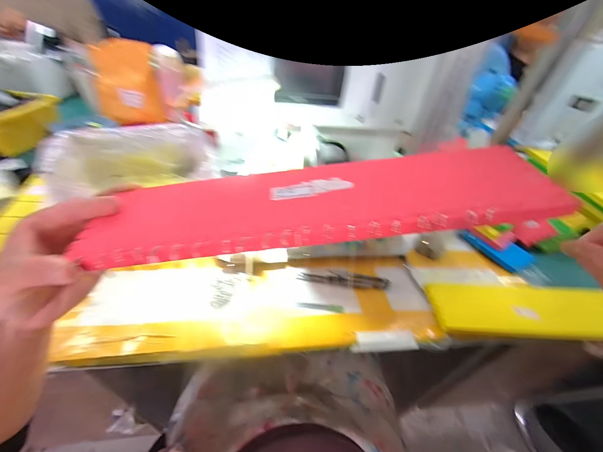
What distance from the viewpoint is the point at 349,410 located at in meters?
0.442

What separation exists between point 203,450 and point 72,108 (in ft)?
4.241

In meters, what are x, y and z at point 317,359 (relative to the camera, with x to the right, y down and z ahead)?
(0.037, 0.300, 0.572)

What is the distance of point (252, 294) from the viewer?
39.2 centimetres

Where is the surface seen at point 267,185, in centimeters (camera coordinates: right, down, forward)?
(-2.7, -3.3, 20.4)

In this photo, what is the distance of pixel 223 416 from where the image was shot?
1.348 ft

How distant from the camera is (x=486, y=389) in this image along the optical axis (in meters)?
0.930

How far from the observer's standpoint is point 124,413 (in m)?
0.605

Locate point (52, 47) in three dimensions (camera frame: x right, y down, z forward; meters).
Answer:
(-1.154, -0.829, 1.179)

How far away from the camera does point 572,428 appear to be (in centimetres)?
83.5

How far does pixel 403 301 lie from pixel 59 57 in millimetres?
1769

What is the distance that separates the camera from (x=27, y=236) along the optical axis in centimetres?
18.9

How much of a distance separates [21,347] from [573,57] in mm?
1770

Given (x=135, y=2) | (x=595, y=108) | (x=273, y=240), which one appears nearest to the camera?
(x=273, y=240)

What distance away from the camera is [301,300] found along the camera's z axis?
39.1 cm

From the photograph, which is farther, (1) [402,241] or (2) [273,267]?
(1) [402,241]

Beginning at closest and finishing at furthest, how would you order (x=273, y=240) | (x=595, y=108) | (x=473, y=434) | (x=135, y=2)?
(x=273, y=240)
(x=473, y=434)
(x=595, y=108)
(x=135, y=2)

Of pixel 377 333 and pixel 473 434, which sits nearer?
pixel 377 333

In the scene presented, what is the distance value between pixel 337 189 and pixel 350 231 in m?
0.046

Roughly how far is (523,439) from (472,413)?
14.8 cm

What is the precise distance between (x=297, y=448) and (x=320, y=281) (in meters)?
0.217

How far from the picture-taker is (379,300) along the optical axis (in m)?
0.400

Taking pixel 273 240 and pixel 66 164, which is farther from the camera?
pixel 66 164
